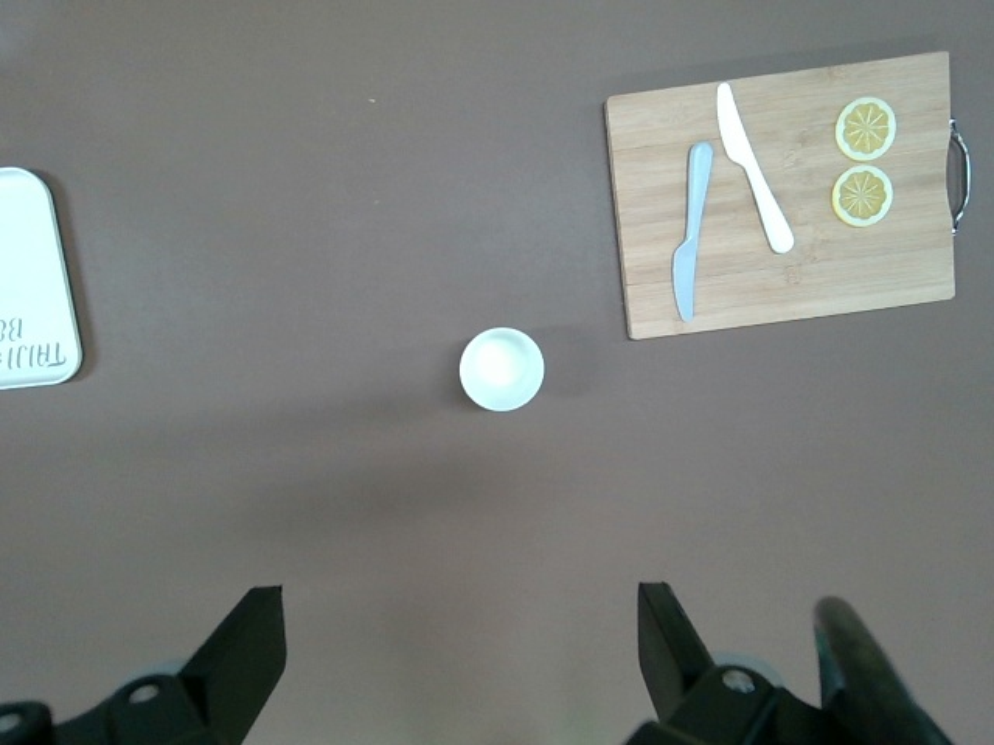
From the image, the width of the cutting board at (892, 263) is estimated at 33.0 centimeters.
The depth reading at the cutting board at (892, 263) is 60.5 centimeters.
